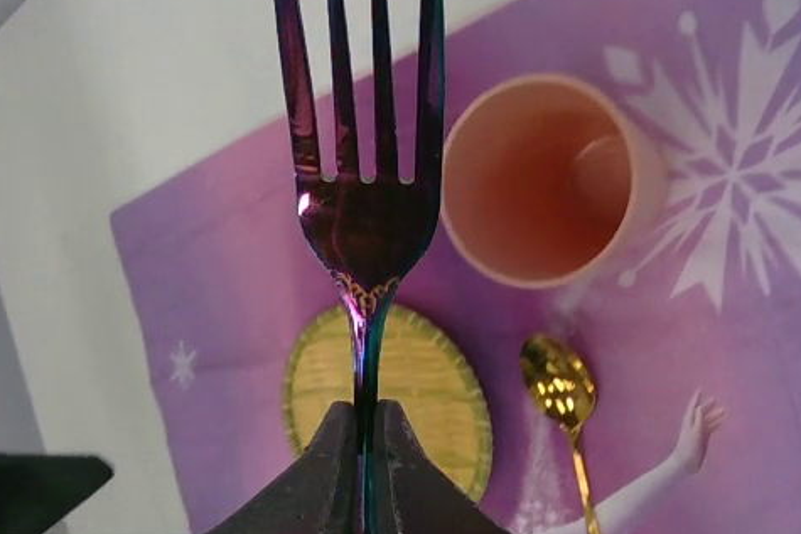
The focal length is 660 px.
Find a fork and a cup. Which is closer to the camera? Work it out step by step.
Fork: at (368, 223), depth: about 13.0 cm
Cup: at (555, 181), depth: about 38.0 cm
Depths: 13.0 < 38.0
Answer: fork
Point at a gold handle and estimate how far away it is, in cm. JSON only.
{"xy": [580, 479], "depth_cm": 41.2}
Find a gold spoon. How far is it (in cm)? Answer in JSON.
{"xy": [559, 379], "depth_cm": 38.9}
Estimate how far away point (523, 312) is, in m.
0.416
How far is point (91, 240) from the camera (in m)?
0.667
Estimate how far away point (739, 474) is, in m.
0.360
